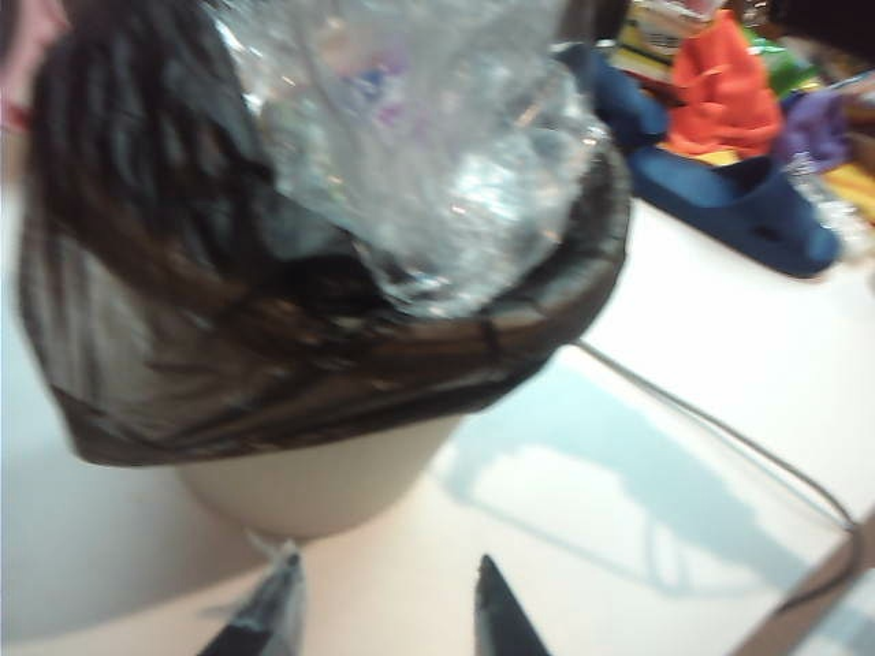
lateral correction for the black garbage bag near <196, 335> = Left
the black garbage bag near <196, 335> axial distance ahead of gripper = 9.8 centimetres
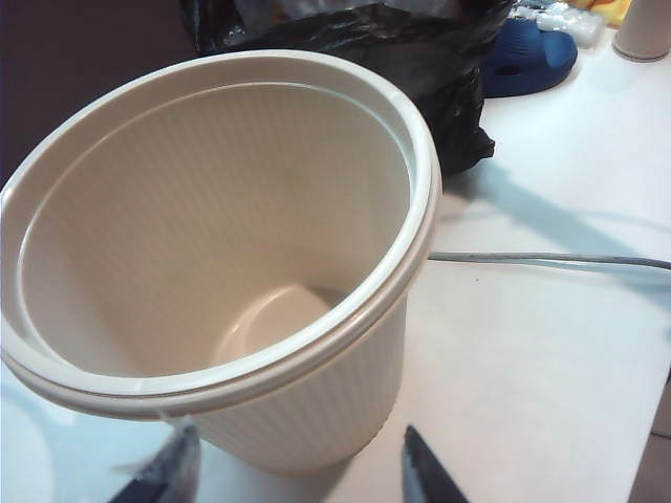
lateral correction for the black garbage bag near <430, 52> = Right
the black garbage bag near <430, 52> axial distance ahead of gripper = 34.6 centimetres
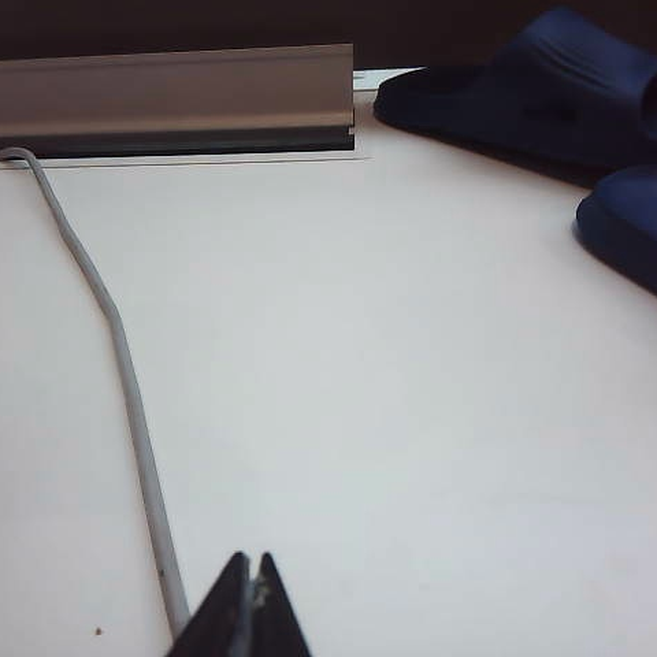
lateral correction for the blue slipper near <567, 95> = Right
the blue slipper near <567, 95> axial distance ahead of gripper = 36.9 centimetres
